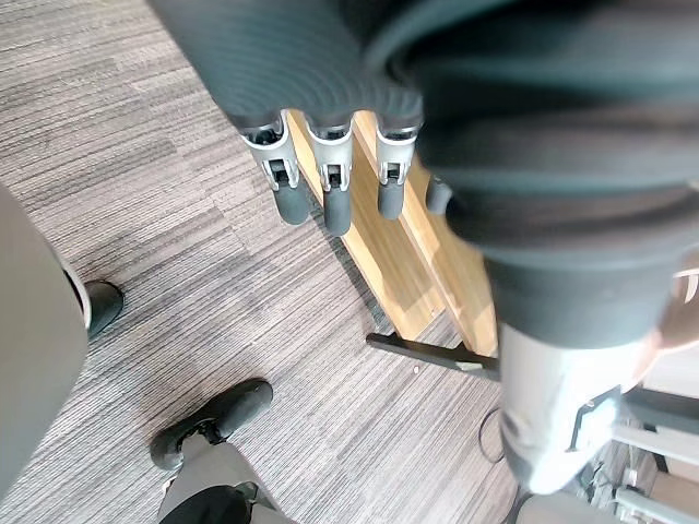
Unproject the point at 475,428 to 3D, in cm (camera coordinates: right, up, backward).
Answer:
(28.0, -38.9, -81.9)

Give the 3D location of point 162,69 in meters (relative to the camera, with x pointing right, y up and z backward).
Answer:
(-0.306, 0.308, -0.503)

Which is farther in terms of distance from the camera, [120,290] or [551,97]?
[120,290]

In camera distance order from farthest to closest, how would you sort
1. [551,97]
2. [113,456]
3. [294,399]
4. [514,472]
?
[294,399]
[113,456]
[514,472]
[551,97]

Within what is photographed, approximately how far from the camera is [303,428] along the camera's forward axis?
1.965ft

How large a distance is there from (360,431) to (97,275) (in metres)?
0.52

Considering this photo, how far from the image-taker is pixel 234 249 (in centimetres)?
54.7

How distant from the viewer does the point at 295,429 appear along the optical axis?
59.1cm

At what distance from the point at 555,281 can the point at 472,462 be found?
0.93m

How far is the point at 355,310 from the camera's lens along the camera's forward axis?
66.3cm

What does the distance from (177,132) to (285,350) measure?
0.39 meters

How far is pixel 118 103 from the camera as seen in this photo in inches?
18.67

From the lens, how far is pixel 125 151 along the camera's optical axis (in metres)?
0.47

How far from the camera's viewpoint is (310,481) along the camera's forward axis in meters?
0.60

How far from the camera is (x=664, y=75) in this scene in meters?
0.03

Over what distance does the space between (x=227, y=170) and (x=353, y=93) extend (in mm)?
544

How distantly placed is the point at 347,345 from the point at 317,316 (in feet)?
0.29

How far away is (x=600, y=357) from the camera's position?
4.6 centimetres

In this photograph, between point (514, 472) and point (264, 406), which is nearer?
point (514, 472)

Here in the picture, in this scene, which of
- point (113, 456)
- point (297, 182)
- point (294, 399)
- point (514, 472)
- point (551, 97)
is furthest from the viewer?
point (294, 399)

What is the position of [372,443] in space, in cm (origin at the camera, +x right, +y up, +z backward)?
(2.2, -35.1, -67.2)

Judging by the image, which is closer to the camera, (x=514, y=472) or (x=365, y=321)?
(x=514, y=472)

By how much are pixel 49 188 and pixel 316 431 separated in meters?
0.55
